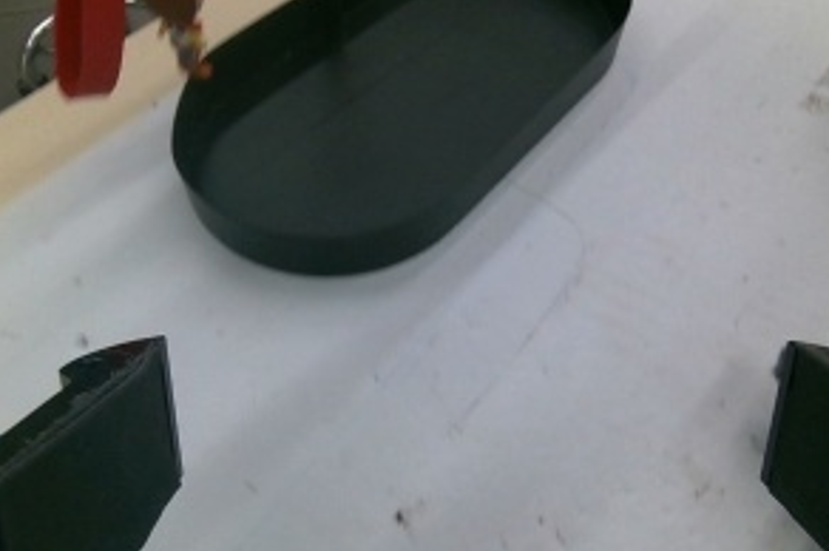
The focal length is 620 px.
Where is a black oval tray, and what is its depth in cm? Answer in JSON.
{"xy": [384, 95], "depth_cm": 34.6}
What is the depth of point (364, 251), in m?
0.271
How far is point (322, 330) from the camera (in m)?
0.269
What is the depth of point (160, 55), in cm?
39.2
